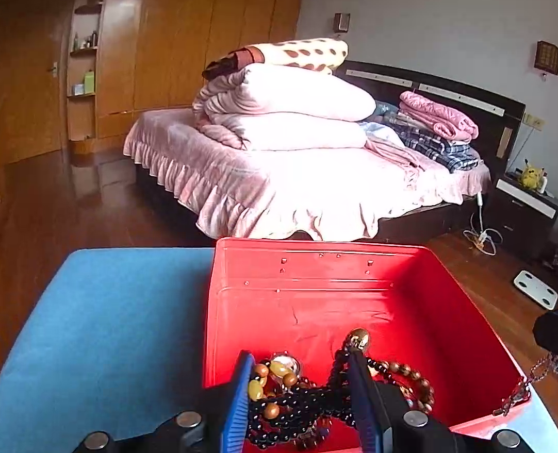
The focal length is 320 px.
Estimate how far from the lens point (473,127) is. [feet] Roughly is fine. Leave out the unit.
5
